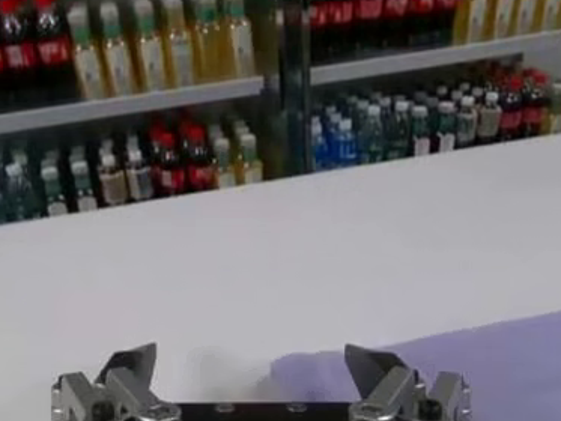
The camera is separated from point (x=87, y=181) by 46 in.
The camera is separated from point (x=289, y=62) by 44 in.
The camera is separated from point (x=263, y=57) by 46 in.
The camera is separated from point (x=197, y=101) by 46 in.
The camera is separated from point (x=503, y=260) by 13 in.
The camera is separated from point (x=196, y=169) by 48 in.
